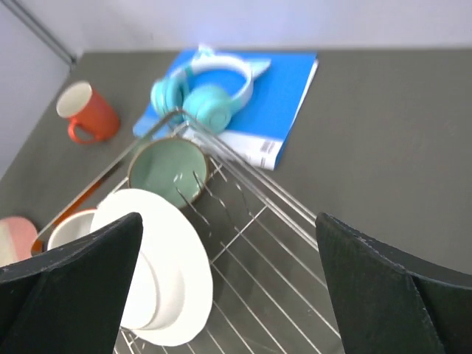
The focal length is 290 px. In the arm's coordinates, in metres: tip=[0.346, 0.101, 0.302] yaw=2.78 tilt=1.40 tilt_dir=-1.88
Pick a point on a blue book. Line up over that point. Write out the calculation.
Blue book: at (258, 130)
Going straight down, the gripper lands at: (293, 296)
Offset right in the picture ≈ -0.034 m
Offset up in the picture ≈ 0.271 m
Picture right, in the arm's axes = (cos(yaw), sin(yaw)) = (cos(2.78), sin(2.78)) = (-0.935, 0.354)
Picture up, in the arm's axes = (-sin(yaw), cos(yaw)) = (-0.354, -0.935)
Move = offset right * picture right + offset up * picture up = -0.034 * (-0.935, 0.354) + 0.271 * (-0.354, -0.935) = (-0.064, -0.265) m
New position = tip + move = (0.346, 0.101) + (-0.064, -0.265) = (0.282, -0.164) m
Length of the move = sqrt((-0.064)^2 + (-0.265)^2) = 0.273 m
Lined up before moving (within 0.02 m)? 0.273 >= 0.02, so no
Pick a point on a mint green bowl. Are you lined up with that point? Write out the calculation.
Mint green bowl: at (166, 164)
Going straight down, the gripper lands at: (293, 296)
Offset right in the picture ≈ -0.155 m
Offset up in the picture ≈ 0.171 m
Picture right, in the arm's axes = (cos(yaw), sin(yaw)) = (cos(2.78), sin(2.78)) = (-0.935, 0.354)
Picture up, in the arm's axes = (-sin(yaw), cos(yaw)) = (-0.354, -0.935)
Move = offset right * picture right + offset up * picture up = -0.155 * (-0.935, 0.354) + 0.171 * (-0.354, -0.935) = (0.084, -0.215) m
New position = tip + move = (0.346, 0.101) + (0.084, -0.215) = (0.430, -0.114) m
Length of the move = sqrt(0.084^2 + (-0.215)^2) = 0.231 m
Lined up (within 0.02 m)? 0.231 >= 0.02, so no
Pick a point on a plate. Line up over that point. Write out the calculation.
Plate: at (172, 250)
Going straight down, the gripper lands at: (293, 296)
Offset right in the picture ≈ -0.116 m
Offset up in the picture ≈ 0.036 m
Picture right, in the arm's axes = (cos(yaw), sin(yaw)) = (cos(2.78), sin(2.78)) = (-0.935, 0.354)
Picture up, in the arm's axes = (-sin(yaw), cos(yaw)) = (-0.354, -0.935)
Move = offset right * picture right + offset up * picture up = -0.116 * (-0.935, 0.354) + 0.036 * (-0.354, -0.935) = (0.096, -0.075) m
New position = tip + move = (0.346, 0.101) + (0.096, -0.075) = (0.442, 0.026) m
Length of the move = sqrt(0.096^2 + (-0.075)^2) = 0.122 m
Lined up before moving (within 0.02 m)? 0.122 >= 0.02, so no
